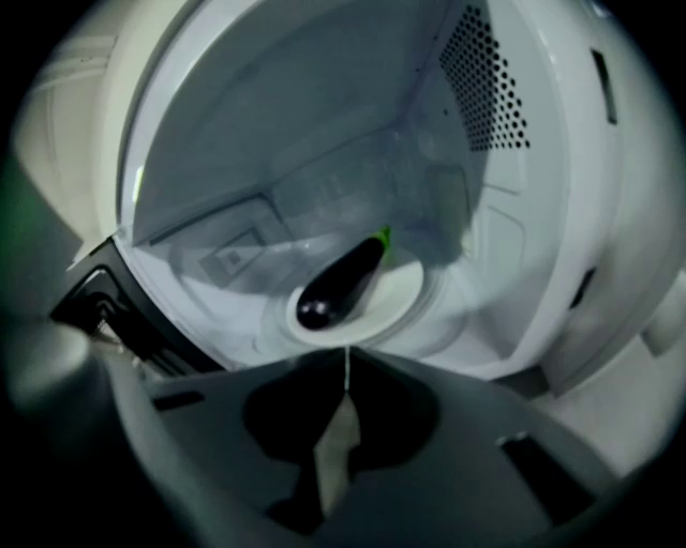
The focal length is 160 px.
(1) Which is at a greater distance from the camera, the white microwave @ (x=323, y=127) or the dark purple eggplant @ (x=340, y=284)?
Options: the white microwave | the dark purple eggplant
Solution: the white microwave
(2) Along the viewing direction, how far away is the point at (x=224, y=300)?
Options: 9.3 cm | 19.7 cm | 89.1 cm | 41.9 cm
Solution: 19.7 cm
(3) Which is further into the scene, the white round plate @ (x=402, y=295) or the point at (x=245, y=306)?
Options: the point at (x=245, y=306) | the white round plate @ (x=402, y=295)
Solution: the point at (x=245, y=306)
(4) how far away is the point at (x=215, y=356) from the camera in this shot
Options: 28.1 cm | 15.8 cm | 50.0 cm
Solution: 15.8 cm
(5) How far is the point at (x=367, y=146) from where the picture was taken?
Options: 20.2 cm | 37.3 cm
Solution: 20.2 cm
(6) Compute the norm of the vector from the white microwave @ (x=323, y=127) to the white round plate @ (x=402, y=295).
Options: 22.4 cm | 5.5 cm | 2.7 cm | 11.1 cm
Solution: 22.4 cm
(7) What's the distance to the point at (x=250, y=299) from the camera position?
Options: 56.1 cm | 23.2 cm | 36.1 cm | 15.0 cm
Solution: 23.2 cm
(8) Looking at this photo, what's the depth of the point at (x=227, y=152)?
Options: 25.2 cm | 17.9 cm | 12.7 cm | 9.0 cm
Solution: 12.7 cm
